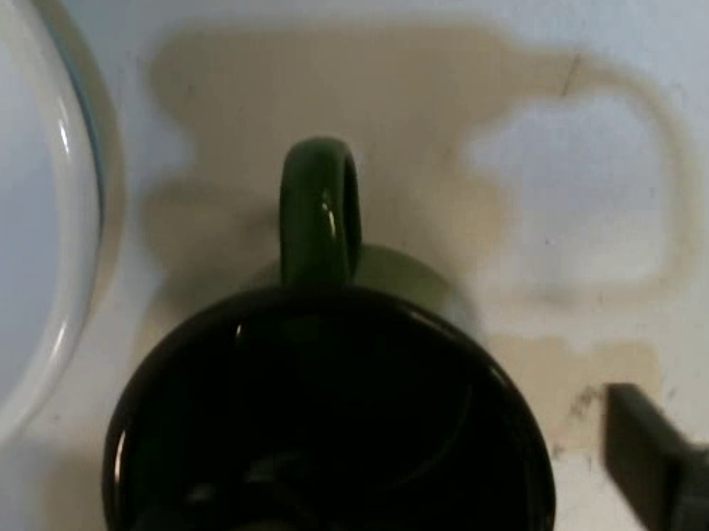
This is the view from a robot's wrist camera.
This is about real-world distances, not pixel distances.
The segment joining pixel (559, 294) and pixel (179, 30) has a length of 12.2 centimetres.
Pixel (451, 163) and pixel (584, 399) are 7.5 centimetres apart.
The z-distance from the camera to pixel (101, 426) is 25.2 centimetres.
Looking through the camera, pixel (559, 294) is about 23.2 centimetres away.
